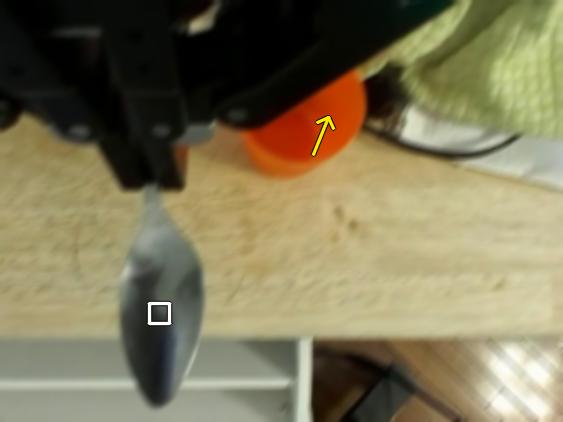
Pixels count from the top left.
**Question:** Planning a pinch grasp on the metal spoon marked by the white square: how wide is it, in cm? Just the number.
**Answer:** 2.4

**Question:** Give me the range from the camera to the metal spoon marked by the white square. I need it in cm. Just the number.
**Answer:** 15.2

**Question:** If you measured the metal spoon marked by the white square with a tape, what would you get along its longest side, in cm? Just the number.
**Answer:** 6.2

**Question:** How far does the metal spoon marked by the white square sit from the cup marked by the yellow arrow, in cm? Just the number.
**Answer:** 22.2

